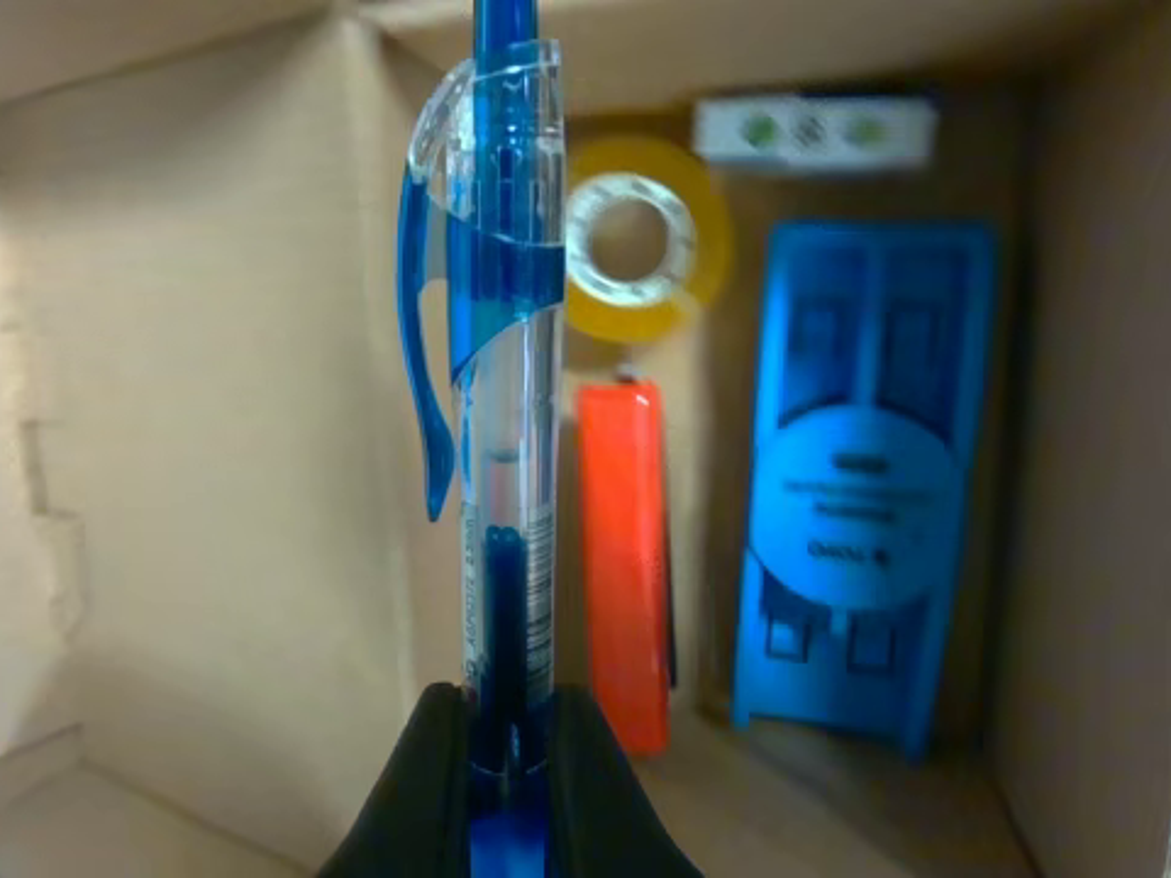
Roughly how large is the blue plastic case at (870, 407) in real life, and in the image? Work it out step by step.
Real size ≈ 14.1 cm
Edges: (841, 728), (887, 226)
Size in the image = √((887 - 841)² + (728 - 226)²) = 504 px
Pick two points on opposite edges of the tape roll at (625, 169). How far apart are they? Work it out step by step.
Real size ≈ 5.2 cm
Edges: (650, 140), (650, 340)
Size in the image = 340 - 140 = 200 px
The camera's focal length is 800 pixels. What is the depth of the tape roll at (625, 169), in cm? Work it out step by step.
Depth = focal length · real size / size in the image = 800 · 5.2 / 200 = 20.8 cm
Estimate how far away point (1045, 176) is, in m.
0.18
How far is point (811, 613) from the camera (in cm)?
21.7
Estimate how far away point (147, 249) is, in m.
0.18
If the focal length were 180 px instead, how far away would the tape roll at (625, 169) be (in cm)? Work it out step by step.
Depth = focal length · real size / size in the image = 180 · 5.2 / 200 = 4.7 cm
